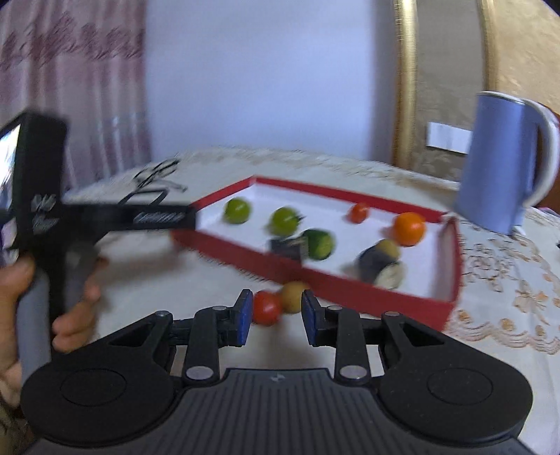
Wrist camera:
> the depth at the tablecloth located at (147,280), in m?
Looking through the camera, the tablecloth located at (147,280) is about 0.240 meters away.
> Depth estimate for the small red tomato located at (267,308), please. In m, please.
From the viewpoint of this photo, the small red tomato located at (267,308) is 0.189 meters away.
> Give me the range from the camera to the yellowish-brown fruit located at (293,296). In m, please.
The scene depth at the yellowish-brown fruit located at (293,296) is 0.198 meters.
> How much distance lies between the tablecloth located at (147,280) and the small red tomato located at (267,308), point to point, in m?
Going straight from the tablecloth located at (147,280) to the small red tomato located at (267,308) covers 0.134 meters.
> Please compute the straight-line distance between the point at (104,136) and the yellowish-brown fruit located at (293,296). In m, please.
The Euclidean distance from the point at (104,136) to the yellowish-brown fruit located at (293,296) measures 1.325 meters.
